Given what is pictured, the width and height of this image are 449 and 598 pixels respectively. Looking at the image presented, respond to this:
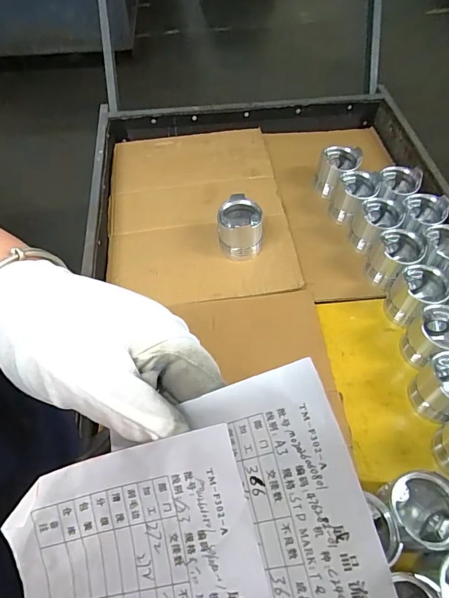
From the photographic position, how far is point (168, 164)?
969 millimetres

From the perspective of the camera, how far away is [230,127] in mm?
1047

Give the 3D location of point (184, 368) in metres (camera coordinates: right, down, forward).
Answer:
(-0.017, 0.030, 0.173)

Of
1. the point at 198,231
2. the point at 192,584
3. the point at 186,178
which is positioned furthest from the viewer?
the point at 186,178

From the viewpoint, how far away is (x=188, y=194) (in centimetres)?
91.3

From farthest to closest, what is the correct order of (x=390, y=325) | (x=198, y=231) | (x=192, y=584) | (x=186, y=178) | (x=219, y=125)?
(x=219, y=125) > (x=186, y=178) > (x=198, y=231) > (x=390, y=325) > (x=192, y=584)

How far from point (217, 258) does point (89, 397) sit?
66.8cm

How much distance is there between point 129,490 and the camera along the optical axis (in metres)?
0.161

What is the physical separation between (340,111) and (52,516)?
111.9cm

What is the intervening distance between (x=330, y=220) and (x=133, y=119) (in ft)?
1.829

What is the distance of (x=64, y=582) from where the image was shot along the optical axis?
0.520ft

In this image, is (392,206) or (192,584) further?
(392,206)

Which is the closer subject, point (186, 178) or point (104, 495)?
point (104, 495)

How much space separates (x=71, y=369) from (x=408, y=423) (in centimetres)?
59.9

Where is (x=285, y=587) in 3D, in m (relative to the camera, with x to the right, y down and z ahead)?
(0.022, 0.103, 0.142)

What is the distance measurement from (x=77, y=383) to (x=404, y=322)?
681mm

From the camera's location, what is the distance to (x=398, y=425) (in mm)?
616

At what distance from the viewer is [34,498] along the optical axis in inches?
6.29

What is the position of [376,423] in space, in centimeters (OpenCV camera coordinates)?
(23.7, 19.3, 62.2)

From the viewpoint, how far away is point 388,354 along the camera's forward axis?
68.7cm

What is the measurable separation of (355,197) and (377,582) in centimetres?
78.0

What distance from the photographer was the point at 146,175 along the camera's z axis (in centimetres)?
95.4

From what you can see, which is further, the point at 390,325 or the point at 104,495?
the point at 390,325
